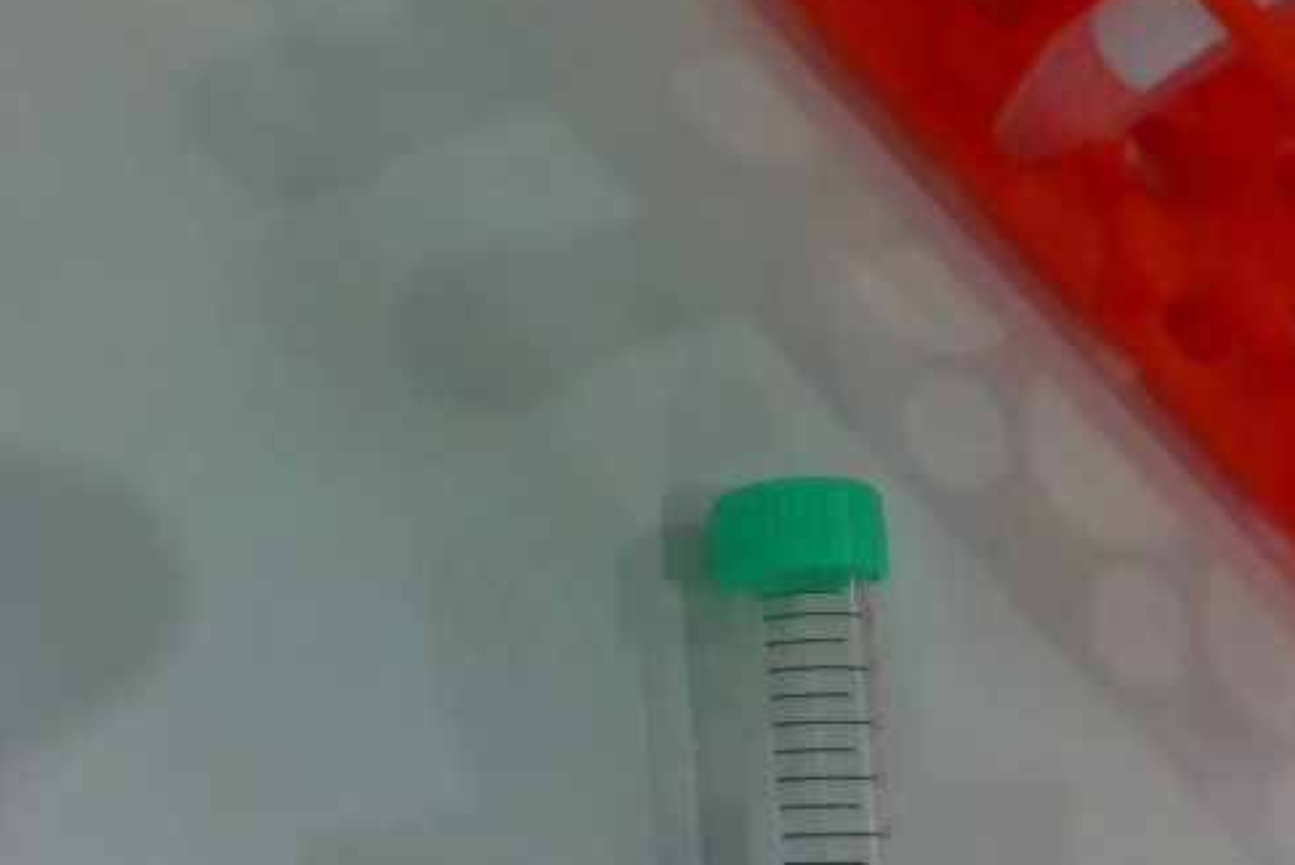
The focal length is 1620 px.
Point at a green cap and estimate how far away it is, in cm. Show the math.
Location: (788, 533)
Edges: (711, 536), (886, 536)
Span in pixels = 886 - 711 = 175 px
Actual span: about 2.0 cm
Distance = focal length * actual span / span in pixels = 1620 * 2.0 / 175 = 18.5 cm
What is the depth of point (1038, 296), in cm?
22.7
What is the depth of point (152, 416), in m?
0.181
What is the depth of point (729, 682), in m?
0.196
